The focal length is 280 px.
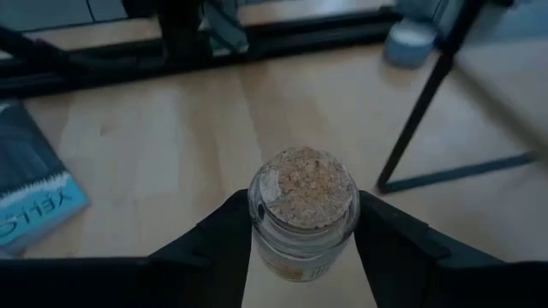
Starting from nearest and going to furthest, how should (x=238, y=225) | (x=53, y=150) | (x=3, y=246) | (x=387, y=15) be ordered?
(x=238, y=225) < (x=3, y=246) < (x=53, y=150) < (x=387, y=15)

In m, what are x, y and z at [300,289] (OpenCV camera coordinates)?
(0.018, 0.103, 0.212)

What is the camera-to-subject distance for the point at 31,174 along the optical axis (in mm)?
273

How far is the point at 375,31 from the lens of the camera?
420 mm

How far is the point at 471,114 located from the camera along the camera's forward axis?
329 millimetres

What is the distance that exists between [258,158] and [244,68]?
0.16 m

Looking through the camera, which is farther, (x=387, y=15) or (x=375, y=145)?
(x=387, y=15)

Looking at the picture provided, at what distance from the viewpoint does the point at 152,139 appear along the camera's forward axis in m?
0.31

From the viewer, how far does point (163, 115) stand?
33.5cm

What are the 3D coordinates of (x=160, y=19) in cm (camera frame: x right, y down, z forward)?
(-14.3, -16.6, 33.7)

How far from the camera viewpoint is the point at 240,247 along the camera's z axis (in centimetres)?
8.1

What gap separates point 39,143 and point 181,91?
0.539 ft

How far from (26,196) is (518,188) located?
467 mm

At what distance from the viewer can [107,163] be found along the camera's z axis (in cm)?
29.0

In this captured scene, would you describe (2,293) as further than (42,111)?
No

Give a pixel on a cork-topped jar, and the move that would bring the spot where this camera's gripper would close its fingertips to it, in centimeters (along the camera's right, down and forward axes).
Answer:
(301, 210), offset (-0.3, -0.1, -2.2)

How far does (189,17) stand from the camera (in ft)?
1.12

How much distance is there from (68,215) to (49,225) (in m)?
0.02
